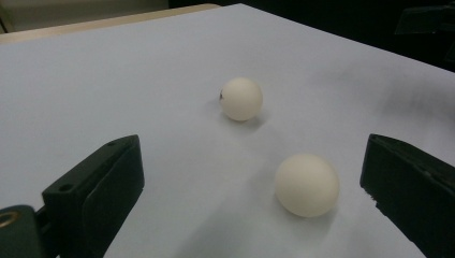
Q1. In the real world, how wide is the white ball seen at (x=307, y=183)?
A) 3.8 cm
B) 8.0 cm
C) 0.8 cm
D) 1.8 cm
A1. A) 3.8 cm

